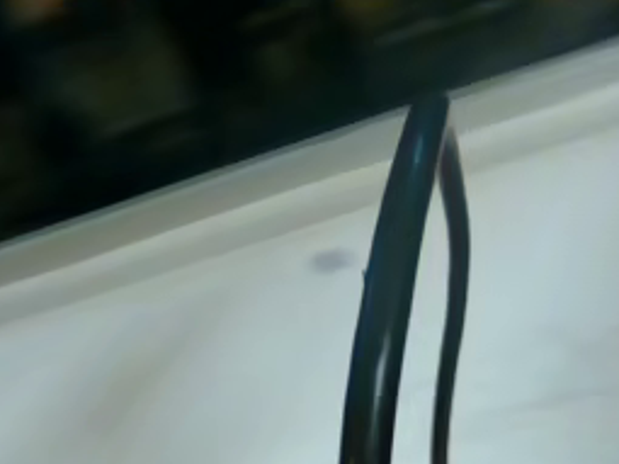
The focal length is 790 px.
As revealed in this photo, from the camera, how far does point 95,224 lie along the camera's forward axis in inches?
21.38

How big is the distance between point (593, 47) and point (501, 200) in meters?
0.114

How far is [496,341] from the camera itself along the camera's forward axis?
0.571 m

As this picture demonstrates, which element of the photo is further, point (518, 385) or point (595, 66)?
point (518, 385)

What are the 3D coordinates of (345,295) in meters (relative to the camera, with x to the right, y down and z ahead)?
(0.026, 0.044, 0.540)

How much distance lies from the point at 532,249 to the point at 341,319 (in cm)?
14.1

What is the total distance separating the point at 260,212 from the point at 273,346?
4.32 inches

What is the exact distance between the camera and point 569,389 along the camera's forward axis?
0.605 meters

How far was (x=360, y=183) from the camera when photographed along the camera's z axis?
495 millimetres

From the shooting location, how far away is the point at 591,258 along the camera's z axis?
1.745ft

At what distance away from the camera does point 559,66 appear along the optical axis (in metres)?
0.497

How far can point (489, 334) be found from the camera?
0.568 meters

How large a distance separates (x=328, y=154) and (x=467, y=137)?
89 millimetres

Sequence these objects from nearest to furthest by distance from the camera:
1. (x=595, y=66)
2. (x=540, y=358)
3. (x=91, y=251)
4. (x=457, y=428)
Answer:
(x=595, y=66) → (x=91, y=251) → (x=540, y=358) → (x=457, y=428)

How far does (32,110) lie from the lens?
618 mm

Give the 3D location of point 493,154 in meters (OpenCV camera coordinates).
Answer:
(0.115, -0.048, 0.484)

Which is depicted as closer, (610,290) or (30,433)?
(610,290)

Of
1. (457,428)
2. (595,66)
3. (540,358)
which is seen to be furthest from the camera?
(457,428)

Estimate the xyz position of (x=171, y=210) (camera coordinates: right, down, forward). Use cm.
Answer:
(-8.9, -1.3, 52.6)

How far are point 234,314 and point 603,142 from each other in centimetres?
26.7

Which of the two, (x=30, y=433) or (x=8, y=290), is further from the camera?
(x=30, y=433)

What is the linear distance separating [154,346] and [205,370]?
4.2 centimetres

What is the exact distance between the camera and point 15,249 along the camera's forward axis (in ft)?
1.822
